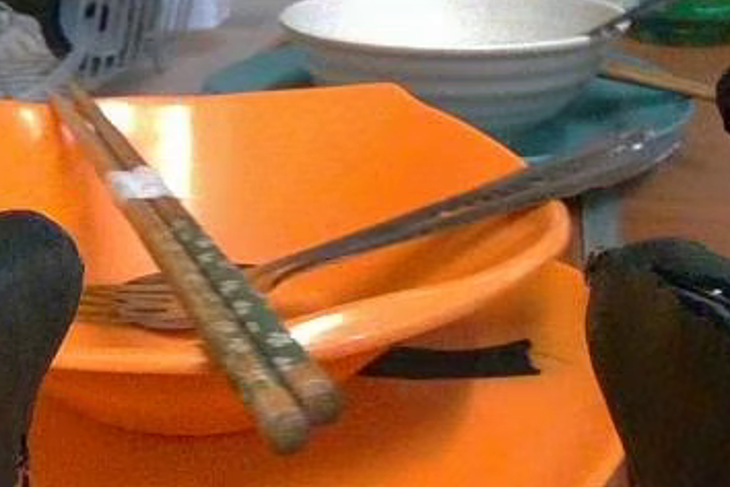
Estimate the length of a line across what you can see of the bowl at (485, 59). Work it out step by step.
Physical size ≈ 12.7 cm
Opposite edges: (299, 46), (595, 67)
Size in the image = √((595 - 299)² + (67 - 46)²) = 297 px
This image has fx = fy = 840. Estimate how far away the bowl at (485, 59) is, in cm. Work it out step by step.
Distance = focal length · physical size / size in the image = 840 · 12.7 / 297 = 35.9 cm
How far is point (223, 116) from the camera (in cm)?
31.3
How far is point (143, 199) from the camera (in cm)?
20.1
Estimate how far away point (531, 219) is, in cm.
20.3
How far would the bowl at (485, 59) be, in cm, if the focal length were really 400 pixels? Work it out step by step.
Distance = focal length · physical size / size in the image = 400 · 12.7 / 297 = 17.1 cm
